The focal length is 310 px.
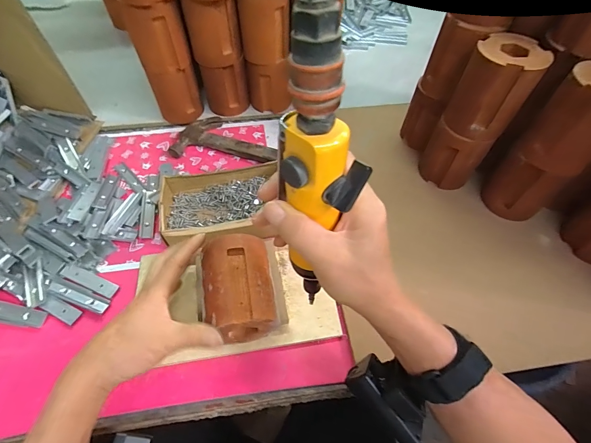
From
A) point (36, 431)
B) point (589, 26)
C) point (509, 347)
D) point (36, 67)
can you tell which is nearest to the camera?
point (36, 431)

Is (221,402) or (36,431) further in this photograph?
(221,402)

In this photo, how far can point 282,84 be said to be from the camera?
535mm

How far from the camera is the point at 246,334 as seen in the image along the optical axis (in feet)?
1.129

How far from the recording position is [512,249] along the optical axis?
445mm

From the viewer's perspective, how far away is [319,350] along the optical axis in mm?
367

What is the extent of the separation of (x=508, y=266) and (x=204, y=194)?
0.456 metres

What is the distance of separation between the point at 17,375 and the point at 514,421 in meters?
0.482

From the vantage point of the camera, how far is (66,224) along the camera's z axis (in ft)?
1.410

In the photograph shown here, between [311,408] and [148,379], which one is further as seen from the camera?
[311,408]

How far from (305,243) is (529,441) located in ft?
0.721

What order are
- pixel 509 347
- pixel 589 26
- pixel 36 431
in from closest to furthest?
1. pixel 36 431
2. pixel 589 26
3. pixel 509 347

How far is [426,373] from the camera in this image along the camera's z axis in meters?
0.238

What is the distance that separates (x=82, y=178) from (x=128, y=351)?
34.3cm

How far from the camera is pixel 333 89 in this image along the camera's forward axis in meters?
0.144

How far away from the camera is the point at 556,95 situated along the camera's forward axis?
348 mm

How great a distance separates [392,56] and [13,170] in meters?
0.750

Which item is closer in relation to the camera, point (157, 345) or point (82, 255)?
point (157, 345)

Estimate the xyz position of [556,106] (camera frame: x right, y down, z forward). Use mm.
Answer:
(290, -128, 348)

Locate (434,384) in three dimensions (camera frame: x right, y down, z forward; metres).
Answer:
(0.103, 0.120, 0.232)

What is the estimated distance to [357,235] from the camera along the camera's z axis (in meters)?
0.204

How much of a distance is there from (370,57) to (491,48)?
15.18 inches

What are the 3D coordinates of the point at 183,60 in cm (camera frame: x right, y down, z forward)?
(-17.6, -25.3, 49.2)
